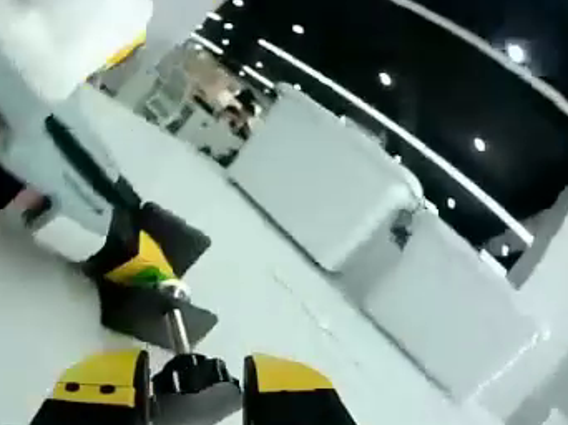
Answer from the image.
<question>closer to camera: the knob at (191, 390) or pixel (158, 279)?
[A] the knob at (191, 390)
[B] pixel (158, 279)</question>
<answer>A</answer>
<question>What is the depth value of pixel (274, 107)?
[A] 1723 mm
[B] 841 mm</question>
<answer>B</answer>
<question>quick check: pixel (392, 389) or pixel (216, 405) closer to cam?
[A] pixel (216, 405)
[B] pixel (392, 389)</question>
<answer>A</answer>
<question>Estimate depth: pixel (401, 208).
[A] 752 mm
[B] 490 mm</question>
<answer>A</answer>
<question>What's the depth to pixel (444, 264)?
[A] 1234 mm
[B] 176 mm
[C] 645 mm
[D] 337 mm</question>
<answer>C</answer>
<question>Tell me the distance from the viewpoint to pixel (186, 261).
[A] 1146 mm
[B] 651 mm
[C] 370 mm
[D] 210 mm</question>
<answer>D</answer>
